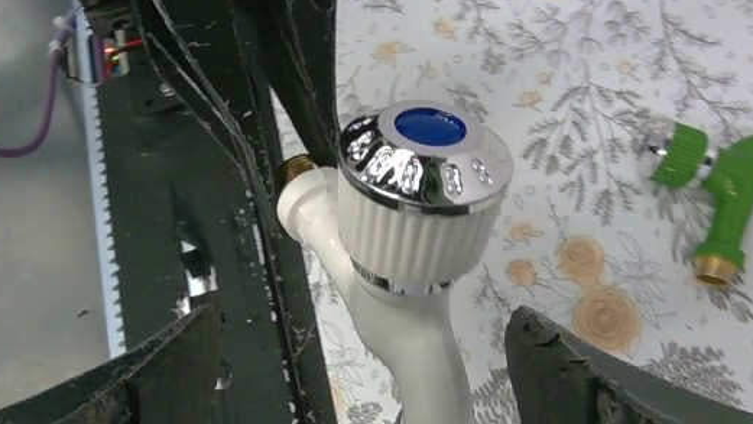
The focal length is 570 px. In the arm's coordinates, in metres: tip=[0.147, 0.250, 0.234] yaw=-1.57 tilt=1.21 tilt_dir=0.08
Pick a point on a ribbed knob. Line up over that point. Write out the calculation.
Ribbed knob: pixel (425, 174)
Where the gripper would land: (362, 319)
Offset right in the picture ≈ 0.022 m
Offset up in the picture ≈ 0.019 m
Picture right, in the arm's axes = (cos(yaw), sin(yaw)) = (cos(-1.57), sin(-1.57)) = (0.001, -1.000)
Picture up, in the arm's axes = (-sin(yaw), cos(yaw)) = (1.000, 0.001)
Move = offset right * picture right + offset up * picture up = 0.022 * (0.001, -1.000) + 0.019 * (1.000, 0.001) = (0.019, -0.022) m
Target = tip + move = (0.147, 0.250) + (0.019, -0.022) = (0.166, 0.228) m
Distance to move = sqrt(0.019^2 + (-0.022)^2) = 0.029 m
Lined up to begin with (within 0.02 m)? 0.029 >= 0.02, so no
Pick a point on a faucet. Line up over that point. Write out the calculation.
Faucet: pixel (396, 222)
Where the gripper would land: (362, 319)
Offset right in the picture ≈ 0.015 m
Offset up in the picture ≈ 0.011 m
Picture right, in the arm's axes = (cos(yaw), sin(yaw)) = (cos(-1.57), sin(-1.57)) = (0.001, -1.000)
Picture up, in the arm's axes = (-sin(yaw), cos(yaw)) = (1.000, 0.001)
Move = offset right * picture right + offset up * picture up = 0.015 * (0.001, -1.000) + 0.011 * (1.000, 0.001) = (0.011, -0.015) m
Target = tip + move = (0.147, 0.250) + (0.011, -0.015) = (0.158, 0.235) m
Distance to move = sqrt(0.011^2 + (-0.015)^2) = 0.019 m
Lined up to begin with (within 0.02 m)? 0.019 < 0.02, so yes
